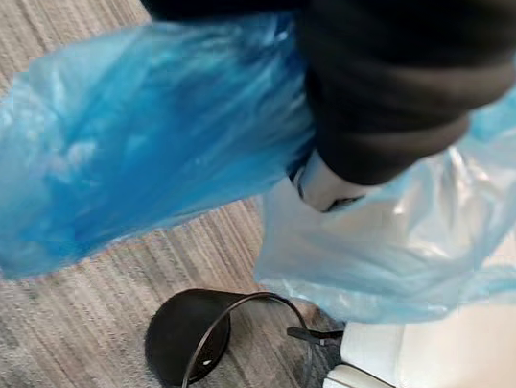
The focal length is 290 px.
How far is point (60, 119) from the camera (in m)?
0.07
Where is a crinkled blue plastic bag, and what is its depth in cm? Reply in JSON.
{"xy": [130, 131], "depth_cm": 7.1}
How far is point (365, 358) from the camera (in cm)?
58.4
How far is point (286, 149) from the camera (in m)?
0.08
